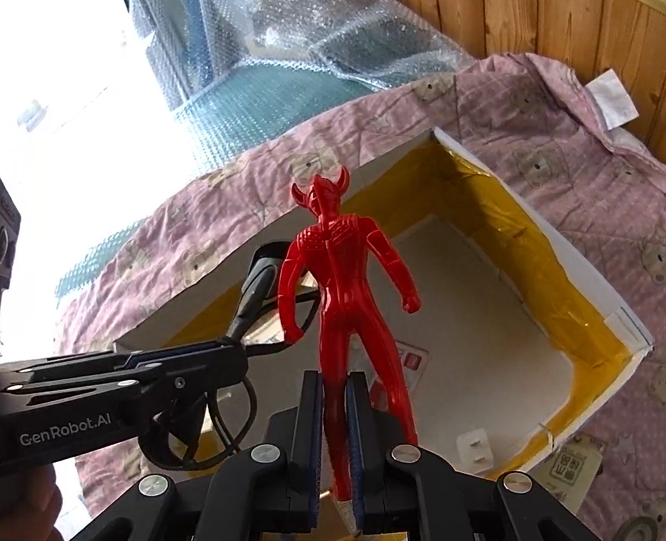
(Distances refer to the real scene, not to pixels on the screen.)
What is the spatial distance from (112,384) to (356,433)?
0.267 feet

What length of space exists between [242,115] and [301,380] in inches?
18.89

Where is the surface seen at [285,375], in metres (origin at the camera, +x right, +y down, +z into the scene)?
(-0.043, 0.094, 0.316)

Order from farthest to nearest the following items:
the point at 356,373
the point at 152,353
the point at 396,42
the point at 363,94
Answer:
1. the point at 363,94
2. the point at 396,42
3. the point at 152,353
4. the point at 356,373

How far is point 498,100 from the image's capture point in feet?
1.215

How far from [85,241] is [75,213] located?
130mm

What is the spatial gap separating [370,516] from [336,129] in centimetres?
42.3

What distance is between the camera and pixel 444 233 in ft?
1.111

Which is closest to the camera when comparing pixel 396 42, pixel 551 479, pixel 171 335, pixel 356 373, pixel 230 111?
pixel 356 373

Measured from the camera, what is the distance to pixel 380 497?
6.5cm

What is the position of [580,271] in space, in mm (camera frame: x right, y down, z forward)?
(157, -1, 192)

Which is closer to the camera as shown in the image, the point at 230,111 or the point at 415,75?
the point at 415,75

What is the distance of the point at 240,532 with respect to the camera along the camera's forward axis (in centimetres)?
5.1

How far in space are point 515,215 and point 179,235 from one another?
39.7 centimetres

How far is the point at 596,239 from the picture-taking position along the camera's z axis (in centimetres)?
28.9

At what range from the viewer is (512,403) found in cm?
25.6

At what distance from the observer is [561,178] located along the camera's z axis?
34.1cm

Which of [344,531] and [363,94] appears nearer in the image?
[344,531]

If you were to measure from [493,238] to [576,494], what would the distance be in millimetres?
213

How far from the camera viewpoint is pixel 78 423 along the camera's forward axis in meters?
0.081

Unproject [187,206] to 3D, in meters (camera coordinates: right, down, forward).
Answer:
(-0.193, -0.086, 0.450)

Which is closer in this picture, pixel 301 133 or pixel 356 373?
pixel 356 373

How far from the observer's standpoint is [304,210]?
0.257 metres
